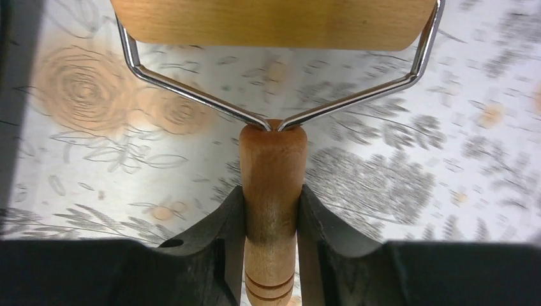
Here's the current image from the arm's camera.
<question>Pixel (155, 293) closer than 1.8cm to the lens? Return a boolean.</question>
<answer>False</answer>
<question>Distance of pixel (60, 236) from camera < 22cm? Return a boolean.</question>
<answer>True</answer>
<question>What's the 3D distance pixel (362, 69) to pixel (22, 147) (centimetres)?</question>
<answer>17.6</answer>
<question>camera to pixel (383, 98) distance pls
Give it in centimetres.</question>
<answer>15.7</answer>
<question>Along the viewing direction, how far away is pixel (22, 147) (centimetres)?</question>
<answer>13.4</answer>
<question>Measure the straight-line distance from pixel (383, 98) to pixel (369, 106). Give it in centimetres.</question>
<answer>0.9</answer>
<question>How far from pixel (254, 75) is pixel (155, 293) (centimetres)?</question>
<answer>11.7</answer>
